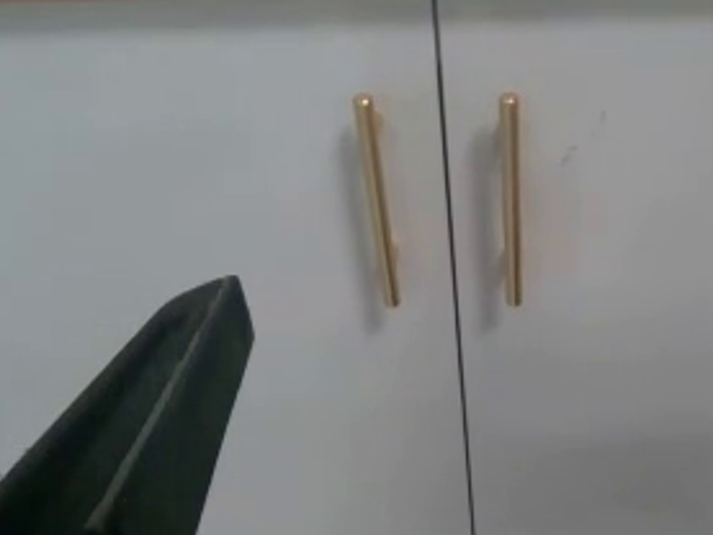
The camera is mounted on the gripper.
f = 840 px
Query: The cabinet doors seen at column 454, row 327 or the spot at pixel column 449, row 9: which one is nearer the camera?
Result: The spot at pixel column 449, row 9
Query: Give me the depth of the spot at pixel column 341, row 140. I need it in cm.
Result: Approx. 50.5 cm
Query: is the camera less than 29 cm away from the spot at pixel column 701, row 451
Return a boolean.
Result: False
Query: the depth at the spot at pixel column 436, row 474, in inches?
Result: Approx. 26.5 in
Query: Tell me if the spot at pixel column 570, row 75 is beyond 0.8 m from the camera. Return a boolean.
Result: False
